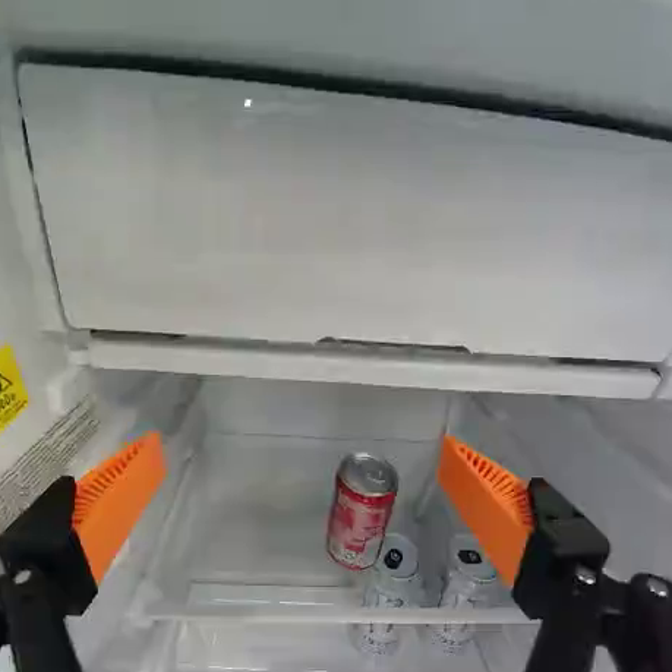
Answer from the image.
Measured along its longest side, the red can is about 11cm.
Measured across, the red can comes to 5cm.
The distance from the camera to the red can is 31cm.
